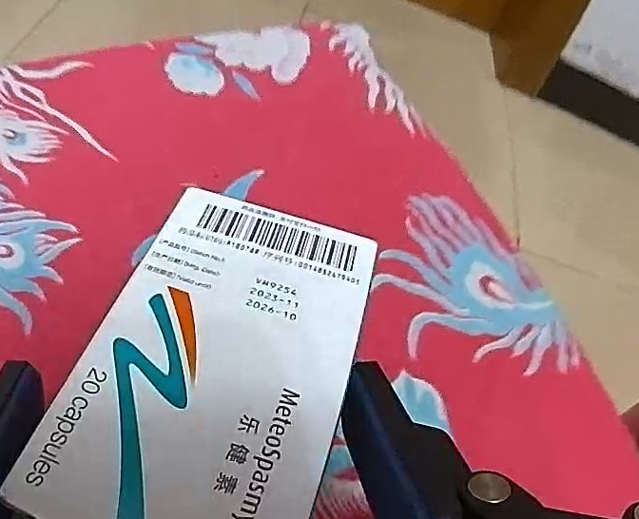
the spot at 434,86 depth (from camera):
1.220 m
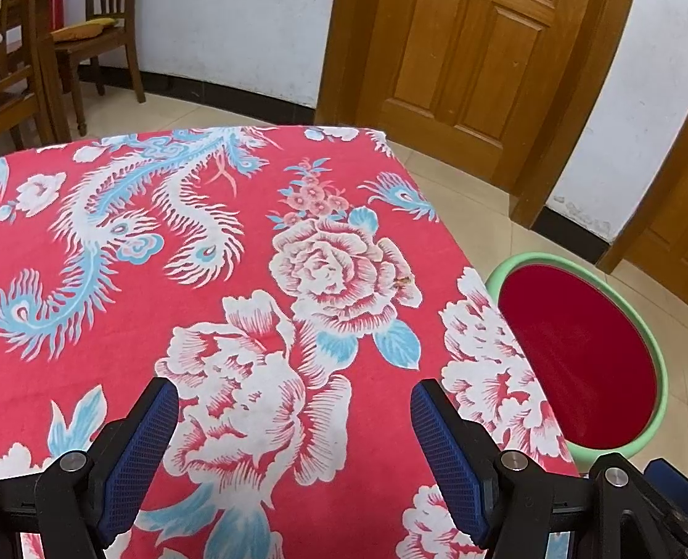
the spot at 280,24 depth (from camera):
1.248 m
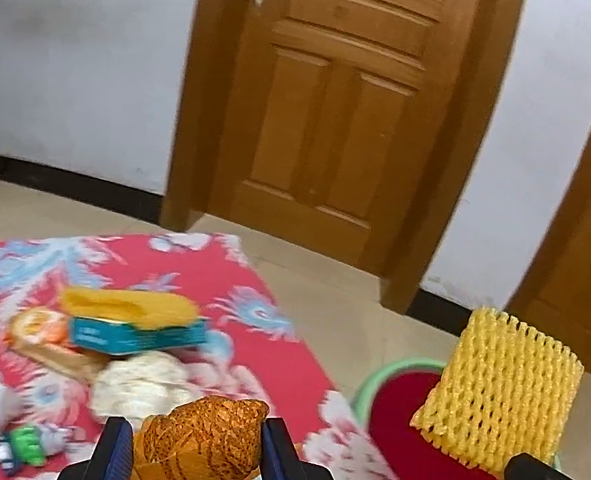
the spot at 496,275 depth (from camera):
1.440 m
